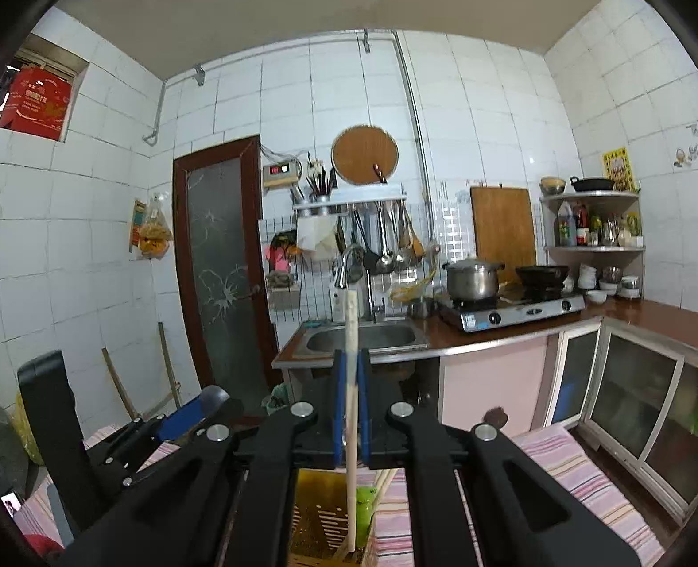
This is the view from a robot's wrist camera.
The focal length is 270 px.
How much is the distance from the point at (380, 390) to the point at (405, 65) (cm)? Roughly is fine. 192
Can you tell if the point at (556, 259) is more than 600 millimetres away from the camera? Yes.
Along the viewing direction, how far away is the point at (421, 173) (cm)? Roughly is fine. 141
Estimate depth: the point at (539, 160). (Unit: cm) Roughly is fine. 137
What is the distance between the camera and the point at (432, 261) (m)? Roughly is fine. 1.42
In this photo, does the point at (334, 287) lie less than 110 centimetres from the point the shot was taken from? No.
